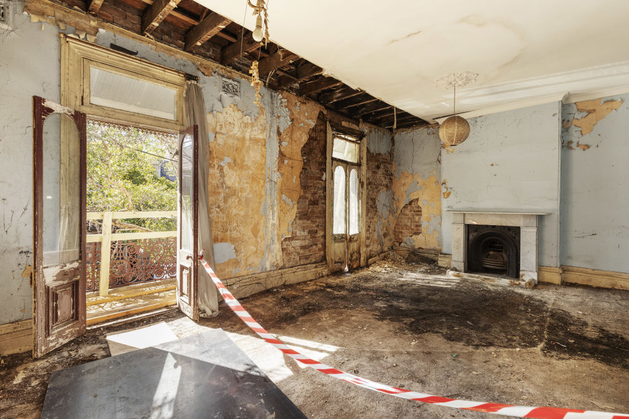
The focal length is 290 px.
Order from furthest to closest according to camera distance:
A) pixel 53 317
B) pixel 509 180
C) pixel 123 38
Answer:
pixel 509 180 → pixel 123 38 → pixel 53 317

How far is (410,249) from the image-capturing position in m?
7.04

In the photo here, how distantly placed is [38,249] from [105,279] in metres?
2.11

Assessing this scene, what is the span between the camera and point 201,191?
350 cm

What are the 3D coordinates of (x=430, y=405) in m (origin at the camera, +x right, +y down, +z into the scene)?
(0.81, 1.36, 2.00)

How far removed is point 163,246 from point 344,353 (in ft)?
12.4

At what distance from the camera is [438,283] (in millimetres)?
5008

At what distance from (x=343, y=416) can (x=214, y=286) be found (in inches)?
89.9

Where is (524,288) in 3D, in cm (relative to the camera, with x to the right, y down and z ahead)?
(344, 129, 473)

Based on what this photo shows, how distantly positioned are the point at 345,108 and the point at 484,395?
5145 mm

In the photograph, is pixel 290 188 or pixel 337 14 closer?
pixel 337 14

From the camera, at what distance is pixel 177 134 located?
3.65m

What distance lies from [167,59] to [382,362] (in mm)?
4001

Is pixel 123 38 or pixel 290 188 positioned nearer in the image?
pixel 123 38

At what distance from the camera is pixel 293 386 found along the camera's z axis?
2133mm

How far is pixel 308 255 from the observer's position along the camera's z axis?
204 inches

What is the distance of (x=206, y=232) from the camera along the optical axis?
11.7 ft

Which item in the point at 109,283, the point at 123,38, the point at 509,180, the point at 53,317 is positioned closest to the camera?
the point at 53,317

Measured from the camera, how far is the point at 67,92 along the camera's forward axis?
2.79 m

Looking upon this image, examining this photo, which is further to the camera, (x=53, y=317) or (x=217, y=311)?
(x=217, y=311)

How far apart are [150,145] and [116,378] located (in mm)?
7205

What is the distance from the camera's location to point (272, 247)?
459cm

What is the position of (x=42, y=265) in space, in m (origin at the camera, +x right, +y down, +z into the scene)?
(-2.33, 0.48, 2.47)
